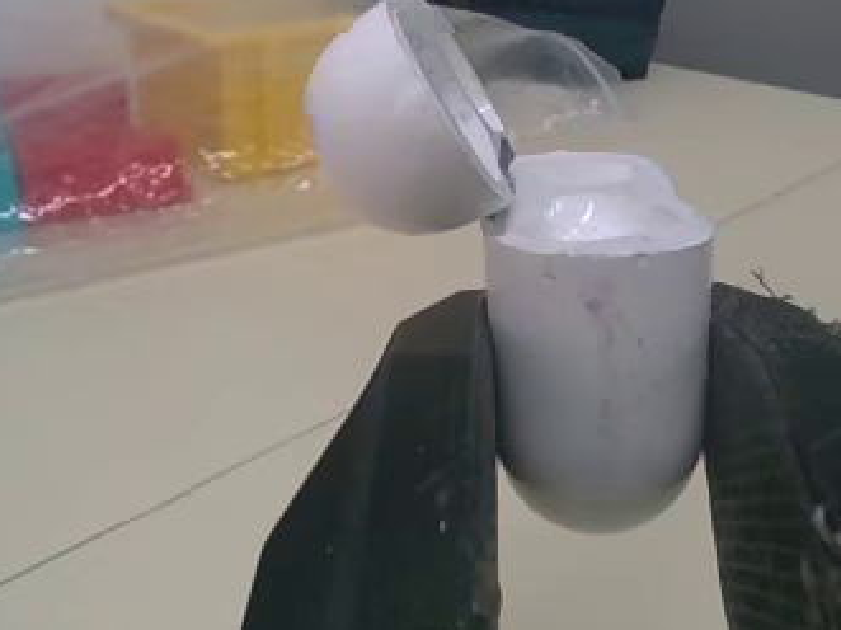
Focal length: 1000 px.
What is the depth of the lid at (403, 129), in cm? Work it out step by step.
Real size ≈ 1.9 cm
Opposite edges: (352, 27), (452, 227)
Size in pixels = √((452 − 352)² + (227 − 27)²) = 224 px
Distance = focal length × real size ÷ size in pixels = 1000 × 1.9 ÷ 224 = 8.5 cm
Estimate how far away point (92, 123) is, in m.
0.469
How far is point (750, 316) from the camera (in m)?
0.084
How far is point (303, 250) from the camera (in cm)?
39.8
